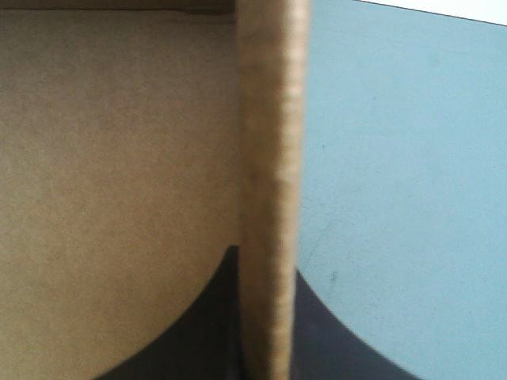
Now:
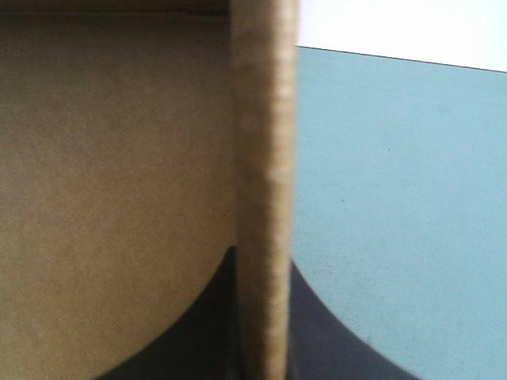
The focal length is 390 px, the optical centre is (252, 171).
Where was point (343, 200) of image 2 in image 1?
[323, 146]
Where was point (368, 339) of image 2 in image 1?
[335, 275]
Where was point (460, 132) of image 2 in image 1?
[447, 84]
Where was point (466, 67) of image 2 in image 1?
[462, 18]
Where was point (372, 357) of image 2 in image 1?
on the gripper
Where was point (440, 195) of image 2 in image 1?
[419, 145]
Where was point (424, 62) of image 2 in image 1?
[419, 11]
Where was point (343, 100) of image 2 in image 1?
[333, 46]
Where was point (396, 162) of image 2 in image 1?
[379, 111]
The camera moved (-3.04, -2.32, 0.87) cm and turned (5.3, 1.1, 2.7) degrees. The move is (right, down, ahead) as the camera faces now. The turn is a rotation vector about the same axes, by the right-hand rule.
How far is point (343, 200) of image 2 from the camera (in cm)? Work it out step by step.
Same point in image 1: (323, 146)
Lens distortion: small
Without the rotation = (323, 146) rotated by (-5.3, -1.1, -2.7) degrees = (315, 179)
Shift in x = 315 - 343 = -28 px
Pixels from centre = 315 - 252 = 63 px
Depth = (focal length * move right - pixels from centre * move ahead) / shift = (390 * (-3.04) - 63 * 0.87) / (-28) = (-1185.6 - 54.81) / (-28) = -1240.41 / (-28) = 44.3 cm
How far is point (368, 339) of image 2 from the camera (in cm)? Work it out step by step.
Same point in image 1: (335, 275)
Lens distortion: small
Without the rotation = (335, 275) rotated by (-5.3, -1.1, -2.7) degrees = (335, 310)
Shift in x = 335 - 368 = -33 px
Pixels from centre = 335 - 252 = 83 px
Depth = (focal length * move right - pixels from centre * move ahead) / shift = (390 * (-3.04) - 83 * 0.87) / (-33) = (-1185.6 - 72.21) / (-33) = -1257.81 / (-33) = 38.1 cm
